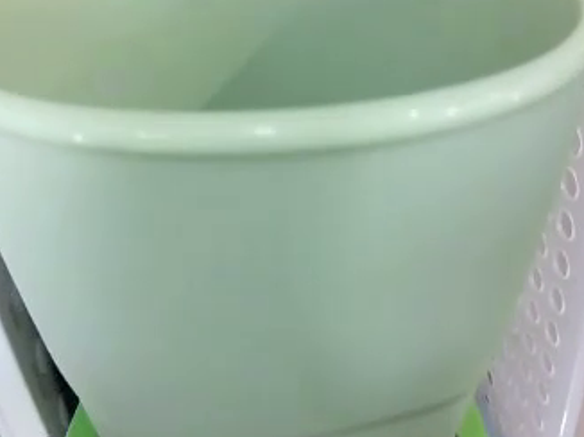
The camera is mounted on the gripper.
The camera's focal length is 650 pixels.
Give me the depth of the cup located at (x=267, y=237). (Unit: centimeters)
5.2 cm
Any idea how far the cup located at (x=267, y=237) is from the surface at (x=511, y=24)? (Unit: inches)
2.1 in
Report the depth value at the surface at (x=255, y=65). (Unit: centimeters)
11.4 cm
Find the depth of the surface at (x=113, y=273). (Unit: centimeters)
5.6 cm
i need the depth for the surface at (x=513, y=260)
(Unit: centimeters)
6.7 cm
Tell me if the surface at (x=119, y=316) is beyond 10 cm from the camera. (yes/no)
no
